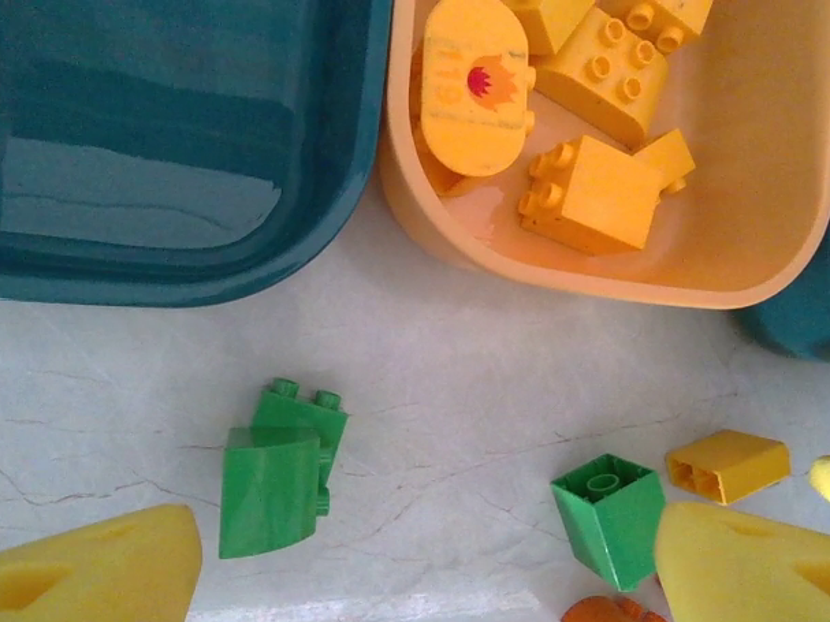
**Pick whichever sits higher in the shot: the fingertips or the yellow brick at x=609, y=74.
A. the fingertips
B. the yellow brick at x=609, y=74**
B. the yellow brick at x=609, y=74

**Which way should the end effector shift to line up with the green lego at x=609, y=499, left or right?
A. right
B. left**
A. right

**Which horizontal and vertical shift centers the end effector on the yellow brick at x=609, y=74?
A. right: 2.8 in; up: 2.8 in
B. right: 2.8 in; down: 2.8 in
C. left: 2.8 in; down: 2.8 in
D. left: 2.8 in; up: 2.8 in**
A. right: 2.8 in; up: 2.8 in

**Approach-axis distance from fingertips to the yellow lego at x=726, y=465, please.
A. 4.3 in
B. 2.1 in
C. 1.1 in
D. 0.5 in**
A. 4.3 in

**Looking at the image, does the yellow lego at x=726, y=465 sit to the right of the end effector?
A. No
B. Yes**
B. Yes

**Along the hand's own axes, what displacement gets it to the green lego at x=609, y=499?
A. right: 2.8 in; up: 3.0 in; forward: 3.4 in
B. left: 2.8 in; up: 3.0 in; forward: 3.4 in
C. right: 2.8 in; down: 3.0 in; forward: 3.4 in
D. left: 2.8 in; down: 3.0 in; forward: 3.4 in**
C. right: 2.8 in; down: 3.0 in; forward: 3.4 in

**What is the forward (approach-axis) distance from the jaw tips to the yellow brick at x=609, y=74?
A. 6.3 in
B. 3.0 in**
A. 6.3 in

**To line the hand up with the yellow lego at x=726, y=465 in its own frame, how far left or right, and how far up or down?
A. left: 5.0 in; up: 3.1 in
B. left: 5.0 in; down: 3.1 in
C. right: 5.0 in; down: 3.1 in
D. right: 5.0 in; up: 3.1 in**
C. right: 5.0 in; down: 3.1 in

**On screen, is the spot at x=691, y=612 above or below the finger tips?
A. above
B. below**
B. below

